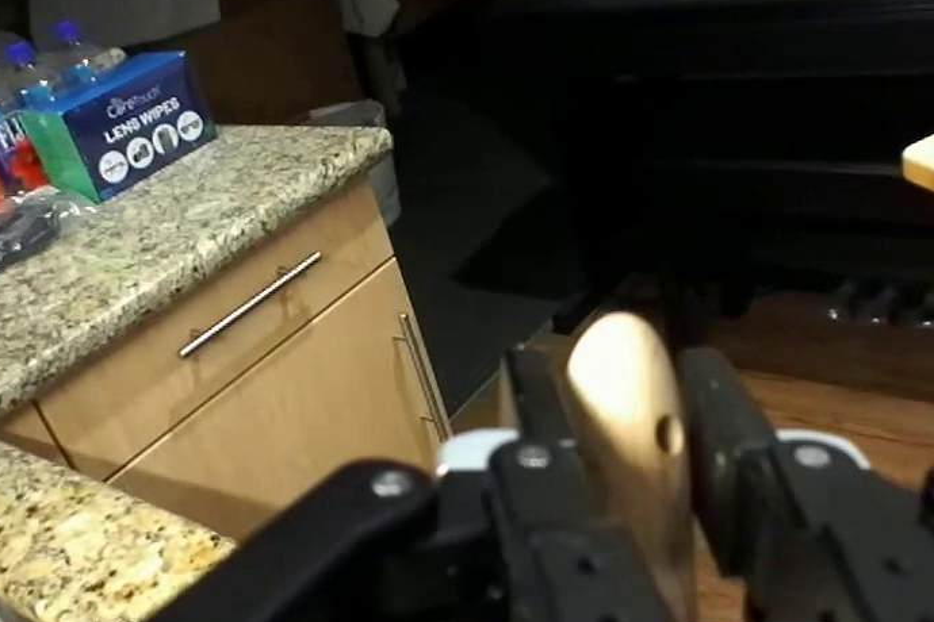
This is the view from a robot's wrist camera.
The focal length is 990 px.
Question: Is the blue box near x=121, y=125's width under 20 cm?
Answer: Yes

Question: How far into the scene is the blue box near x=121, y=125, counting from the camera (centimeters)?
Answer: 115.5 cm

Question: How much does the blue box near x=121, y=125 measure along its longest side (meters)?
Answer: 0.201 m

